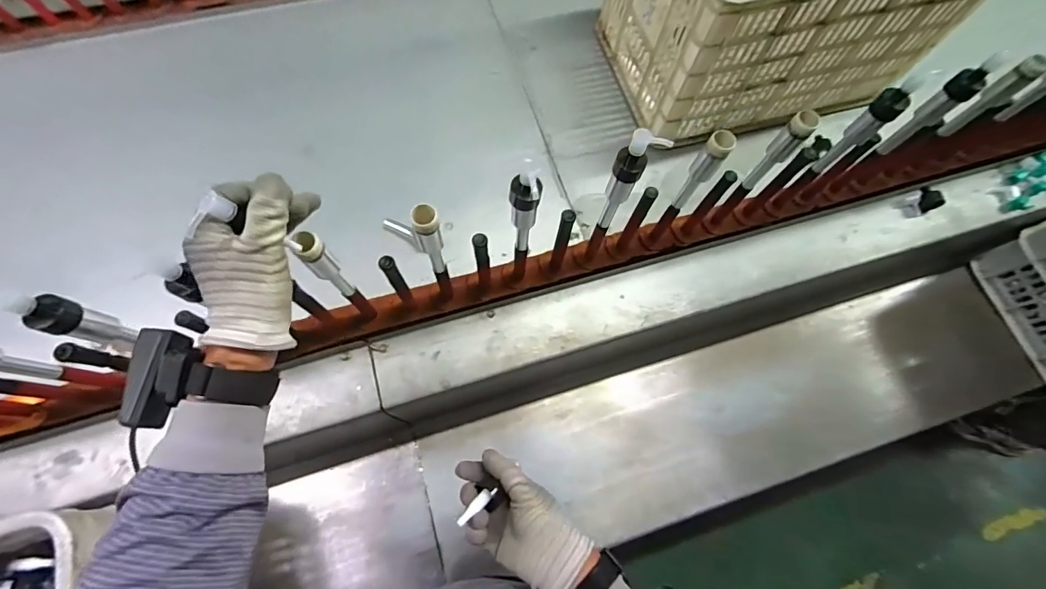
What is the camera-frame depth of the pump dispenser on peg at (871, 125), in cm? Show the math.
Edge pixels: (820, 173), (919, 74)
Actual span across the view: about 16.4 cm
Apparent span = sqrt((919 - 820)^2 + (173 - 74)^2) = 140 px
Focal length: about 450 px
Depth = focal length * actual span / apparent span = 450 * 16.4 / 140 = 52.7 cm
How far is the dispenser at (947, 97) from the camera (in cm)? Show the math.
Edge pixels: (877, 153), (1004, 55)
Actual span across the view: about 19.5 cm
Apparent span = sqrt((1004 - 877)^2 + (153 - 55)^2) = 160 px
Depth = focal length * actual span / apparent span = 450 * 19.5 / 160 = 54.8 cm
